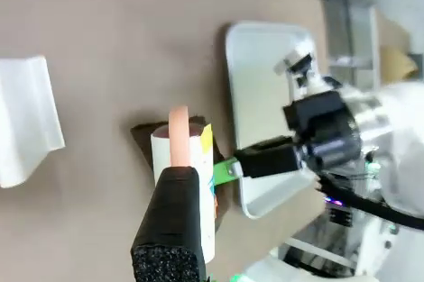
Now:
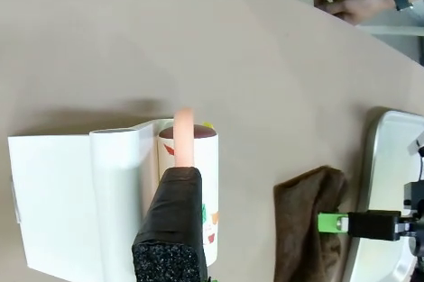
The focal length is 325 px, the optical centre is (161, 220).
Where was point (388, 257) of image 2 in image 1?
hidden
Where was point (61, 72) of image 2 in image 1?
out of view
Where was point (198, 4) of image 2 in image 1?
out of view
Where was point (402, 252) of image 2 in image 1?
hidden
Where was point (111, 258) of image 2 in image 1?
out of view
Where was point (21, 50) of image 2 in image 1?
out of view
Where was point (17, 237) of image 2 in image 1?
out of view
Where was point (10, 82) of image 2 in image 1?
out of view
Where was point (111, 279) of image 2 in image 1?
out of view
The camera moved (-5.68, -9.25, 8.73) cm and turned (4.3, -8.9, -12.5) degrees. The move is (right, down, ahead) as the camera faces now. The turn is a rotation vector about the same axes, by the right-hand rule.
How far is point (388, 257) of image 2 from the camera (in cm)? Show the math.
Same point in image 1: hidden, so can't triangulate
Depth by eye ≈ 55.4 cm
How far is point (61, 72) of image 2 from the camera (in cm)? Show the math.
Same point in image 1: out of view, so can't triangulate
Depth by eye ≈ 20.9 cm
